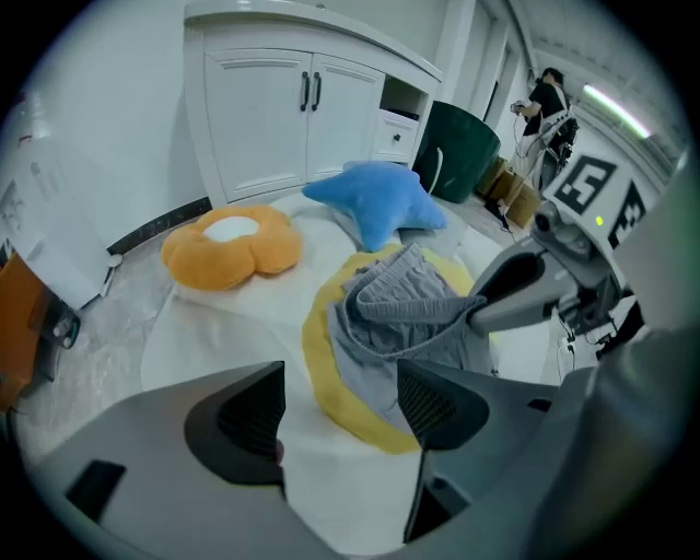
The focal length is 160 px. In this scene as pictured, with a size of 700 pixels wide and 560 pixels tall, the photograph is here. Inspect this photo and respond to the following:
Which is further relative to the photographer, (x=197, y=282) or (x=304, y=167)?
(x=304, y=167)

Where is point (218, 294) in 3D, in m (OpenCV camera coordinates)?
(-0.228, 0.022, 0.249)

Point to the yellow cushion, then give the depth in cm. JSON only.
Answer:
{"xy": [318, 351], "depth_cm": 21.4}

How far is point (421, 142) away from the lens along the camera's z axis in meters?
0.956

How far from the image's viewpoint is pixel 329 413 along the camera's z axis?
0.167 metres

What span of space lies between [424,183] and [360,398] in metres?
1.558

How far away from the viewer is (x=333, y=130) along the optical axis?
17.84 inches

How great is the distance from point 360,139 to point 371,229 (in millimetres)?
490

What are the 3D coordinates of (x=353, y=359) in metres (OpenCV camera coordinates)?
(0.008, 0.099, 0.202)

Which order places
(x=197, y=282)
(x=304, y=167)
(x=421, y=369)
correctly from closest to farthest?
(x=421, y=369) < (x=197, y=282) < (x=304, y=167)

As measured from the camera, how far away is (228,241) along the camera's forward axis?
25.4cm

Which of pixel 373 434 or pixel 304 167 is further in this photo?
pixel 304 167

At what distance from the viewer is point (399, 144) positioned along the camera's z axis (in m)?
0.632

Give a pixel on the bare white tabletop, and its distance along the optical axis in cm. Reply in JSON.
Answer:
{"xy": [218, 339], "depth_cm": 18.7}

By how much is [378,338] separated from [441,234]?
387mm

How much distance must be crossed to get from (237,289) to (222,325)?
7.7 centimetres

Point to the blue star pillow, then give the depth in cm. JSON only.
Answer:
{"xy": [376, 201], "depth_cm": 33.3}

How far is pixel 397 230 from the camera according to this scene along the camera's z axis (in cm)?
46.9

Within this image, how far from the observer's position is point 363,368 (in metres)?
0.196

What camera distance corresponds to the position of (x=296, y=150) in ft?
1.474

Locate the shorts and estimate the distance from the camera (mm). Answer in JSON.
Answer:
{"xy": [399, 311], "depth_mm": 182}
